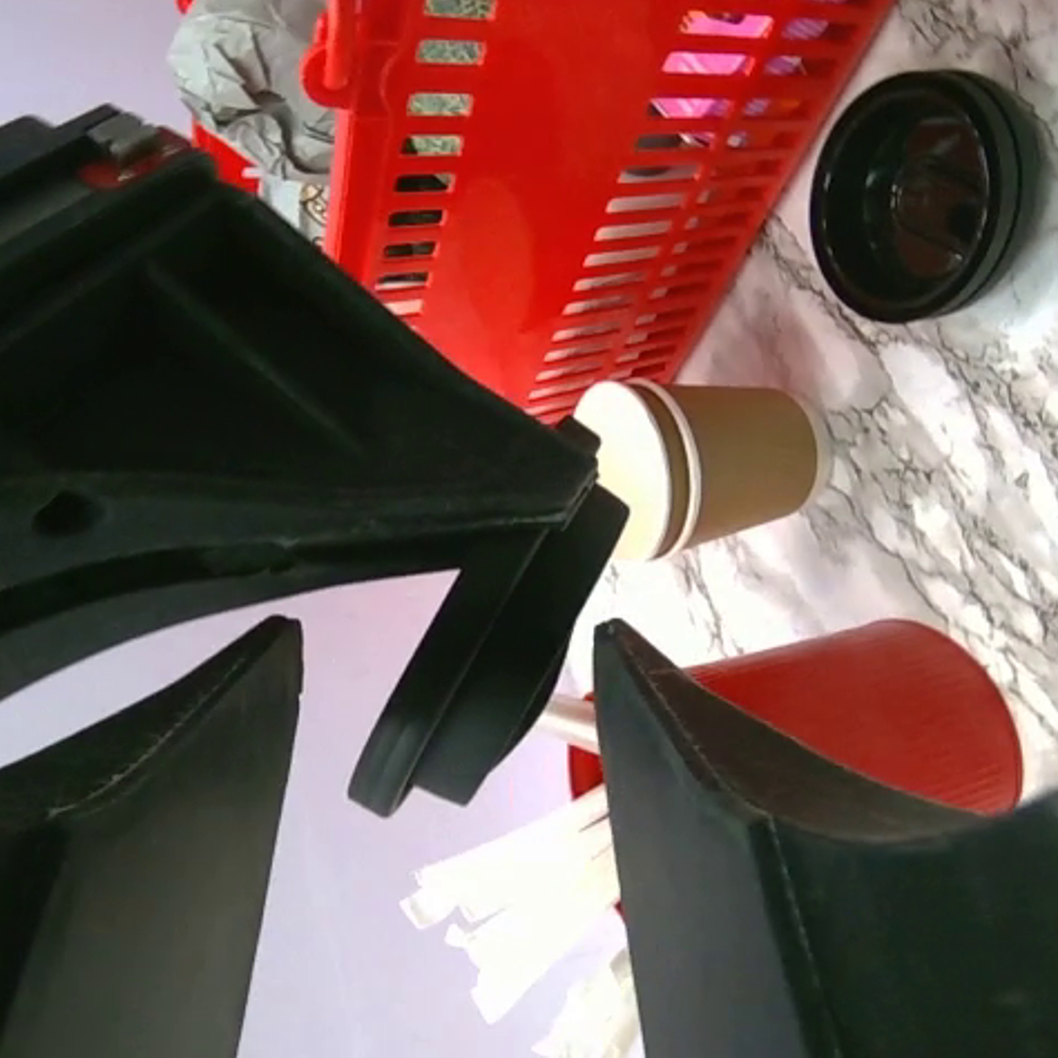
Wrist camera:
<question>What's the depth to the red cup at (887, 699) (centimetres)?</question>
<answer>34.4 cm</answer>
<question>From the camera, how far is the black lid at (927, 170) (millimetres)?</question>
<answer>327 mm</answer>
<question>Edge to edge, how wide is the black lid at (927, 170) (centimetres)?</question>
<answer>8.4 cm</answer>
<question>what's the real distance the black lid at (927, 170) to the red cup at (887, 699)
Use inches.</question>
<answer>8.0 in</answer>
